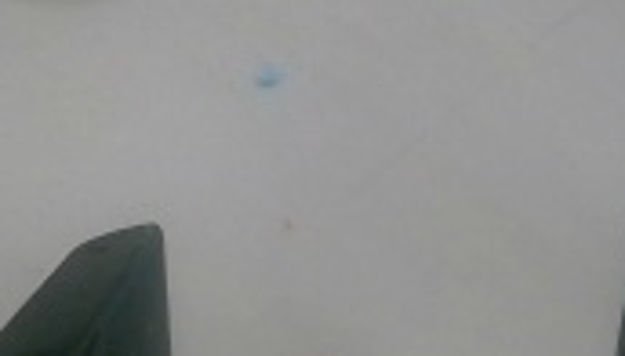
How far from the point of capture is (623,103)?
31.4cm

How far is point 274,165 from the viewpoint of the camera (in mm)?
225

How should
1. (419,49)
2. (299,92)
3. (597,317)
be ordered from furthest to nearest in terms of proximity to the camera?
(419,49) → (299,92) → (597,317)

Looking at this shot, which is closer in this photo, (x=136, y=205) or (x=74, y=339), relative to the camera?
(x=74, y=339)

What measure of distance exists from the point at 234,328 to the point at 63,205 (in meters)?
0.051

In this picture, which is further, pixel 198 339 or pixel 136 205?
pixel 136 205

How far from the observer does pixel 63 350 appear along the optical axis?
6.9cm

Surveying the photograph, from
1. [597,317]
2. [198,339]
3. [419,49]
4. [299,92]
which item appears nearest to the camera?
[198,339]

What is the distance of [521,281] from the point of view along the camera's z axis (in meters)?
0.223

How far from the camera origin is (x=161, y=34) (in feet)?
0.821

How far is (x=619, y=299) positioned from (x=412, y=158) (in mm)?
75

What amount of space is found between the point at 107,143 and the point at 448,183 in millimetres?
102

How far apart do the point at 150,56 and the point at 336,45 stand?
0.067 m

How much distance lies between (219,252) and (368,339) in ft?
0.140

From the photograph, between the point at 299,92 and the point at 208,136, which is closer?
the point at 208,136

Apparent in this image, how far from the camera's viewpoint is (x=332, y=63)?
269mm

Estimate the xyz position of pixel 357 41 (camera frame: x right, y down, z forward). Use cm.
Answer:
(1.6, -4.7, 28.3)

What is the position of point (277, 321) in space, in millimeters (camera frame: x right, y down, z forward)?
(-8, 34, 186)

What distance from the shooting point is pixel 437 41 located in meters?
0.301

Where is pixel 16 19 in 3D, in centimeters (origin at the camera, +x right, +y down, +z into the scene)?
(-8.5, -4.5, 23.4)

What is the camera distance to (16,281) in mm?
173

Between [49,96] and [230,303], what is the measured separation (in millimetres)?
78

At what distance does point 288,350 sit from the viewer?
182mm
